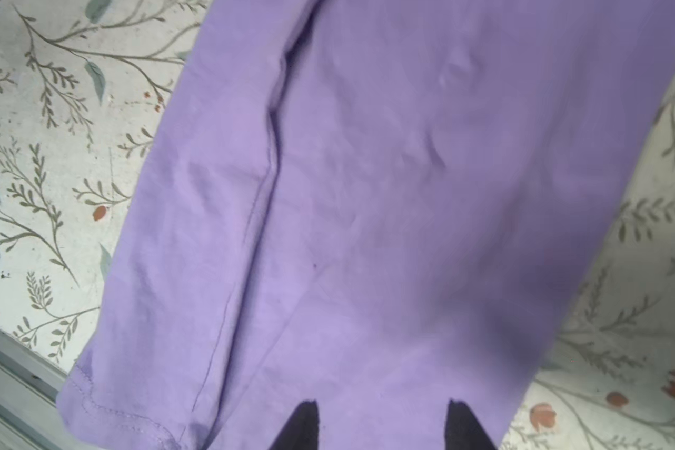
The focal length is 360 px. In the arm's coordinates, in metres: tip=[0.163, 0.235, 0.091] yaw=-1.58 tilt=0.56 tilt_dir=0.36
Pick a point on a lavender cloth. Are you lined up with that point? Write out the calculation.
Lavender cloth: pixel (388, 167)
Spot straight below the gripper: (417, 339)
Gap right in the image ≈ -0.013 m
Gap up in the image ≈ 0.079 m
Image right, in the arm's axes = (cos(yaw), sin(yaw)) = (cos(-1.58), sin(-1.58)) = (-0.009, -1.000)
Image up, in the arm's axes = (-sin(yaw), cos(yaw)) = (1.000, -0.009)
Move = gap right * image right + gap up * image up = -0.013 * (-0.009, -1.000) + 0.079 * (1.000, -0.009) = (0.079, 0.012) m
Target = tip + move = (0.163, 0.235) + (0.079, 0.012) = (0.242, 0.247) m
Length of the move = sqrt(0.079^2 + 0.012^2) = 0.080 m
Lined up (within 0.02 m)? 0.080 >= 0.02, so no
